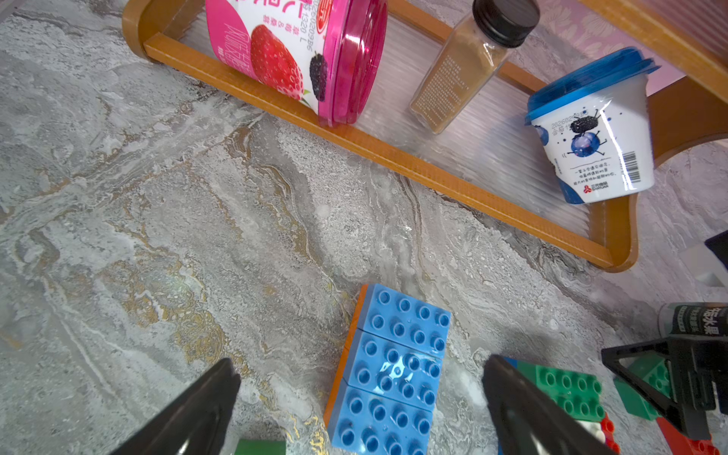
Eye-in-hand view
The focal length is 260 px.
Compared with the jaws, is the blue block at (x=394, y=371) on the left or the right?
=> right
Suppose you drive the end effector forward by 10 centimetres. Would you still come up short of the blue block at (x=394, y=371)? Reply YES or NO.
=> NO.
